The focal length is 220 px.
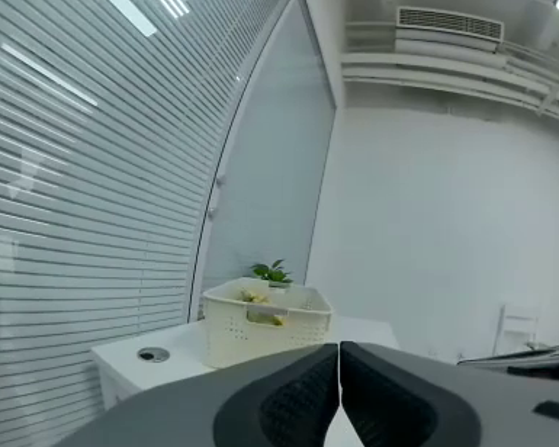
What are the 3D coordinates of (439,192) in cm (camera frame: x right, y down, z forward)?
(136.1, -30.2, 156.3)

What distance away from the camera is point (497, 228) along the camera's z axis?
1.284m

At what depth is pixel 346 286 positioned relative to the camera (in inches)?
66.97

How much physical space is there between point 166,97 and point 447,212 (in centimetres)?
197.9

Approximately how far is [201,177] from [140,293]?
36.8 centimetres

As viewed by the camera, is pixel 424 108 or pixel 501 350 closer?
pixel 501 350

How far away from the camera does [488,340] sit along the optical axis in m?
1.127

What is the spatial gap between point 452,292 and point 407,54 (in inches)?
83.96

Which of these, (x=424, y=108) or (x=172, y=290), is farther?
(x=424, y=108)

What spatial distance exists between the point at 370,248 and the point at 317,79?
1370 mm

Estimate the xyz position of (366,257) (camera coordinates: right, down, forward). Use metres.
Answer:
(0.711, 0.282, 1.689)

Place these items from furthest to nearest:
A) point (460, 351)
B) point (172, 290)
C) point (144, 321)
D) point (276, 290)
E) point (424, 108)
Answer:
point (424, 108) > point (460, 351) > point (276, 290) > point (172, 290) > point (144, 321)

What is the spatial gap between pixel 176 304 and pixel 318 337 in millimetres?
452

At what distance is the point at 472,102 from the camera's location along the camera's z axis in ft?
5.232

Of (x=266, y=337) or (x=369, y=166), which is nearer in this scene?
(x=266, y=337)

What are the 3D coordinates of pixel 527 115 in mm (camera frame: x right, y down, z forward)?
(2572, -1310, 1290)

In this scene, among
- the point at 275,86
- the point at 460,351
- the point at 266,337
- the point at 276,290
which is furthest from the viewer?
the point at 460,351

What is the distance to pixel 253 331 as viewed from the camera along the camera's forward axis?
1.253 feet

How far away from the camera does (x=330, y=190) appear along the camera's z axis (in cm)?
180.3

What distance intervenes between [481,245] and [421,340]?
3.189ft

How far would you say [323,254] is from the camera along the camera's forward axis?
66.83 inches

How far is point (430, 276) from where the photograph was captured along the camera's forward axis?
4.783 ft

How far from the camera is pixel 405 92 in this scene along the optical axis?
6.277ft
